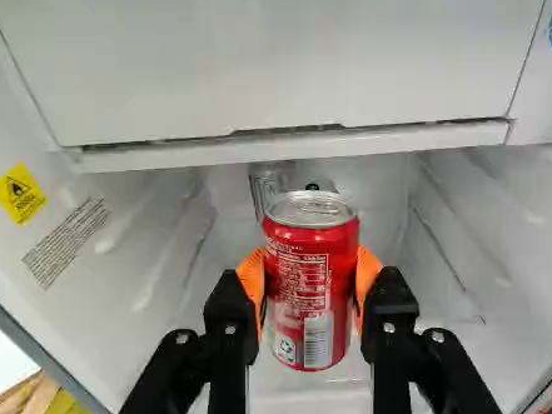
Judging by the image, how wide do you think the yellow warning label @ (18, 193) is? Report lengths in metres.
0.026 m

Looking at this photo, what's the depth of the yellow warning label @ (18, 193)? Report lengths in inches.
7.4 in

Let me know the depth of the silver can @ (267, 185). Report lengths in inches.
17.0 in

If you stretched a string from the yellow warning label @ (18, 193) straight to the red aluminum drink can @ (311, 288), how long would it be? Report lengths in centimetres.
19.7 cm

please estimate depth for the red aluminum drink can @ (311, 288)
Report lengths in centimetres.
16.9 cm

